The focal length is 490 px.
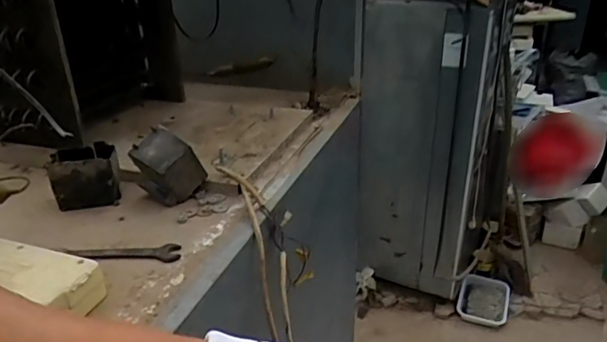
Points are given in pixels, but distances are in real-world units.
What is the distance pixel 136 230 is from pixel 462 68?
1.897 metres

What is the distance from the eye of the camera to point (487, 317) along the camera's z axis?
267.1cm

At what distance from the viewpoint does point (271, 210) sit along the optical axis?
559 mm

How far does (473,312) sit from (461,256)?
299mm

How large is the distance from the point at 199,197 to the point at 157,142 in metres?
0.080

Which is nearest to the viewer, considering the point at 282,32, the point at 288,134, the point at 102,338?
the point at 102,338

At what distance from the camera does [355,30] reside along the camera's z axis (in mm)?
835

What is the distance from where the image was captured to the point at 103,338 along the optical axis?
0.317m

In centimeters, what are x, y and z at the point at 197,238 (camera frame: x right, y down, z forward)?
(-10.7, 6.8, 50.2)

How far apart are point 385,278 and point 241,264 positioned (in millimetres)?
2341

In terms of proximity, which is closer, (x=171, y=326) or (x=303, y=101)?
(x=171, y=326)

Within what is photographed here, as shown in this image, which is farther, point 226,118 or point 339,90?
point 339,90

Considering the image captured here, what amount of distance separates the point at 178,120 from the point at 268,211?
0.966 feet

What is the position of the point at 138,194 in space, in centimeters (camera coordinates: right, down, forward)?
(-19.4, 2.7, 58.2)

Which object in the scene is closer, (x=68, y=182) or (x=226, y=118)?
(x=68, y=182)

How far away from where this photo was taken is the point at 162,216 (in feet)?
1.774

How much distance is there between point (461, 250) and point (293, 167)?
2.255 meters

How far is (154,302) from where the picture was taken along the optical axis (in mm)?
417

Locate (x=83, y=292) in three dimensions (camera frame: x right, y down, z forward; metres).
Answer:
(-0.176, 0.097, 0.395)

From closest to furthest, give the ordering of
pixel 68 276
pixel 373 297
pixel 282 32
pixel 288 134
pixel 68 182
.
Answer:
pixel 68 276 → pixel 68 182 → pixel 288 134 → pixel 282 32 → pixel 373 297

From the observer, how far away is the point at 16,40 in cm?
61.2

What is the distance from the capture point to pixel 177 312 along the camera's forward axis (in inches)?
16.13

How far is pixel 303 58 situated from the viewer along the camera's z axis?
87.6 centimetres
